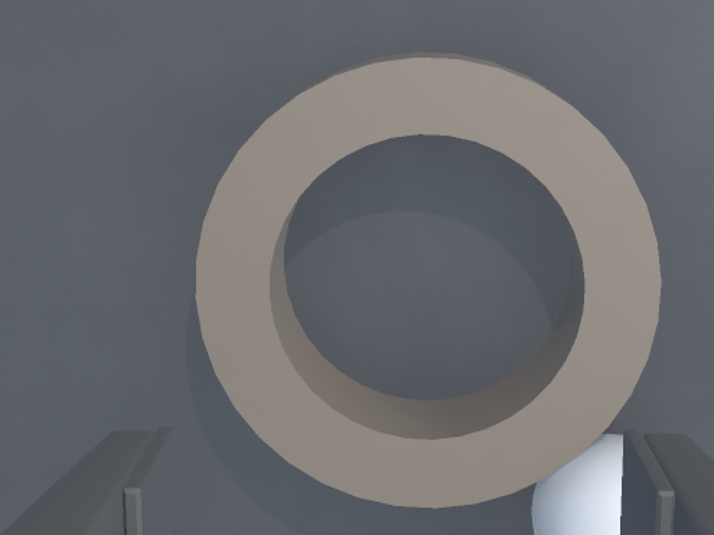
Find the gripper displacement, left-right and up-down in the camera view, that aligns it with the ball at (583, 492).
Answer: Translate 4.4 centimeters to the right and 4.6 centimeters down.
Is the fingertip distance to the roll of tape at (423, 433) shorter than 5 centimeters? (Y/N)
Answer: N
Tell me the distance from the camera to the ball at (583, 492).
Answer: I'd estimate 23.4 centimeters.
